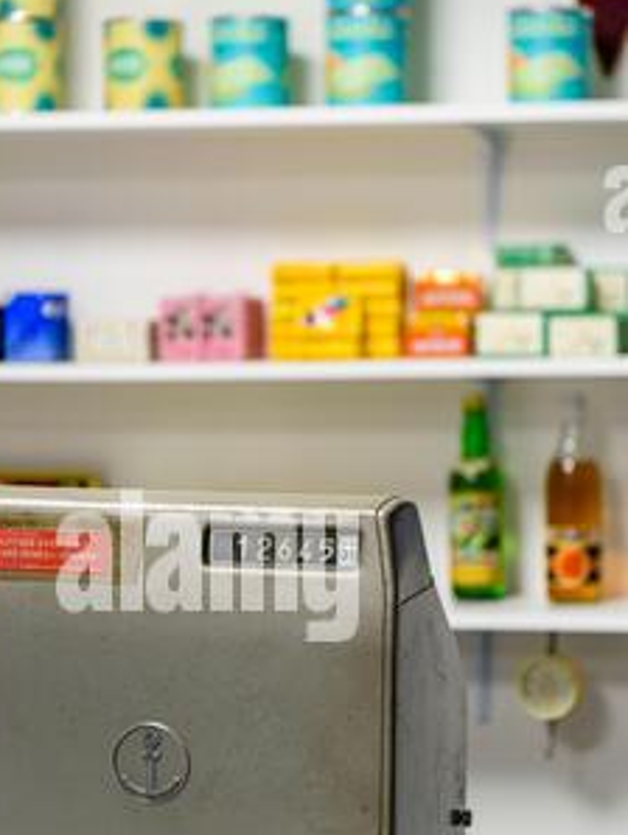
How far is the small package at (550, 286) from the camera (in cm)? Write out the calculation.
Opposite edges: (518, 289), (589, 289)
Actual span: about 9.9 cm
Span in the image = 589 - 518 = 71 px
Focal length: about 2210 px
Depth = focal length * actual span / span in the image = 2210 * 9.9 / 71 = 308.2 cm
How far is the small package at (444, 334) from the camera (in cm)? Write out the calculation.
Opposite edges: (405, 334), (473, 334)
Actual span: about 9.6 cm
Span in the image = 473 - 405 = 68 px
Depth = focal length * actual span / span in the image = 2210 * 9.6 / 68 = 312.0 cm
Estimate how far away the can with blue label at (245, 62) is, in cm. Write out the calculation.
Opposite edges: (250, 15), (250, 109)
Actual span: about 13.2 cm
Span in the image = 109 - 15 = 94 px
Depth = focal length * actual span / span in the image = 2210 * 13.2 / 94 = 310.3 cm
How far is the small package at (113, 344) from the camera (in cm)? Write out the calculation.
Opposite edges: (74, 341), (152, 341)
Actual span: about 11.3 cm
Span in the image = 152 - 74 = 78 px
Depth = focal length * actual span / span in the image = 2210 * 11.3 / 78 = 320.2 cm
